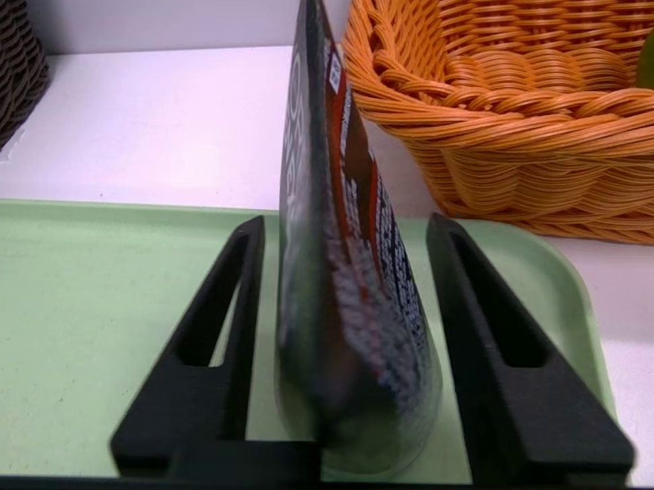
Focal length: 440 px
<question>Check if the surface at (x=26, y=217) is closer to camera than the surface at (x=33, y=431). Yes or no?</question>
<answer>No.</answer>
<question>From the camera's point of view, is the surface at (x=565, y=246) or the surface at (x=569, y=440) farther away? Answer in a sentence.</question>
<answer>Of the surface at (x=569, y=440) and the surface at (x=565, y=246), the one farther from the camera is the surface at (x=565, y=246).</answer>
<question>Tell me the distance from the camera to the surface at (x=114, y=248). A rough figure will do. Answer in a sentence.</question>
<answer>Looking through the camera, the surface at (x=114, y=248) is about 21 centimetres away.</answer>
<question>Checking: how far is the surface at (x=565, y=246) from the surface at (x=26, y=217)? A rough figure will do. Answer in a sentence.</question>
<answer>The surface at (x=565, y=246) and the surface at (x=26, y=217) are 26 centimetres apart.</answer>
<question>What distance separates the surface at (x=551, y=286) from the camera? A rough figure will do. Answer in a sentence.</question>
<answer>The surface at (x=551, y=286) has a depth from the camera of 17 centimetres.</answer>
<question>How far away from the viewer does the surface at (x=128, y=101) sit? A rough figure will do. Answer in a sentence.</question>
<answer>From the lens, the surface at (x=128, y=101) is about 29 centimetres away.</answer>
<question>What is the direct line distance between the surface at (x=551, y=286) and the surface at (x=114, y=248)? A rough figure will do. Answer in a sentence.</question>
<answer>The vector from the surface at (x=551, y=286) to the surface at (x=114, y=248) has a length of 19 centimetres.</answer>
